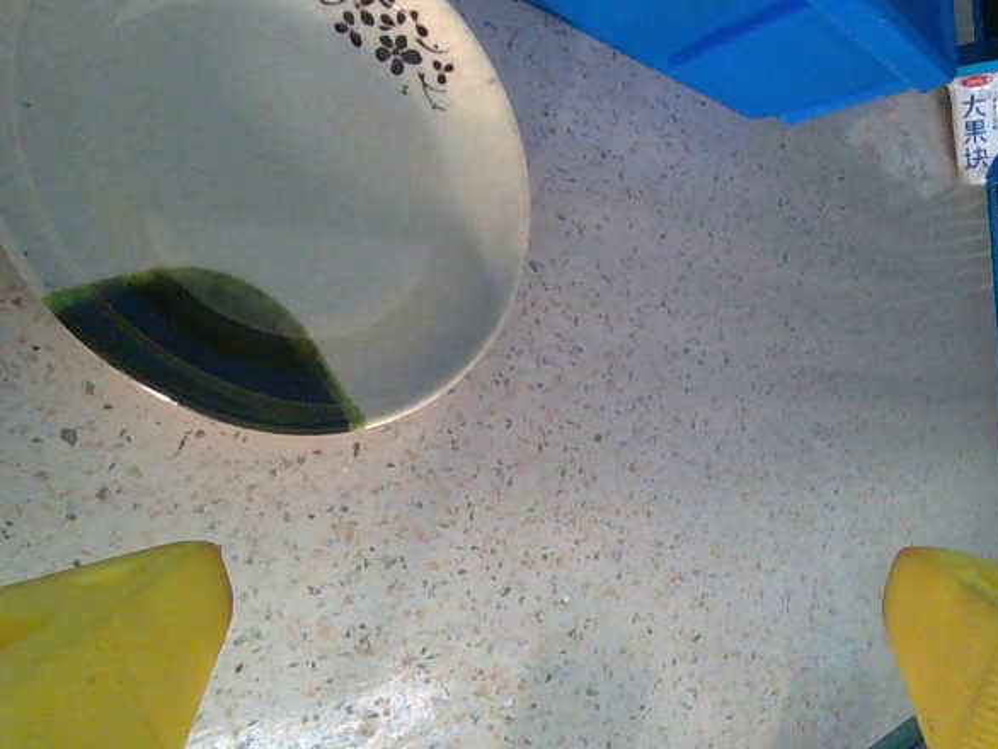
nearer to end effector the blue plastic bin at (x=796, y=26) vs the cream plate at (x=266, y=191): cream plate
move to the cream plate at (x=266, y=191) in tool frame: left 84 mm; up 25 mm; forward 120 mm
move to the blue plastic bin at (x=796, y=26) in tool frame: right 94 mm; up 65 mm; forward 224 mm
